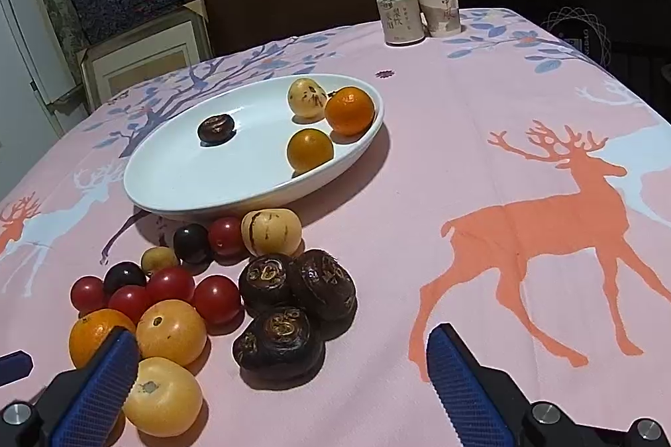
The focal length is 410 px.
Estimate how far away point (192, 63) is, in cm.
149.0
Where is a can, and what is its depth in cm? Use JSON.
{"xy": [397, 3], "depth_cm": 53.5}
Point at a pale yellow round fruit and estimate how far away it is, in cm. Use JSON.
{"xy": [165, 400], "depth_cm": 17.7}
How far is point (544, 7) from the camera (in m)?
1.044
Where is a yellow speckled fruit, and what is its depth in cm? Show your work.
Position in the image: (309, 149)
Opposite edges: (287, 159), (329, 138)
Apparent span = √((329 - 287)² + (159 - 138)²) = 47 px
Physical span ≈ 3.8 cm
Distance from the camera = focal length · physical span / apparent span = 410 · 3.8 / 47 = 33.1 cm
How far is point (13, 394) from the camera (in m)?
0.233
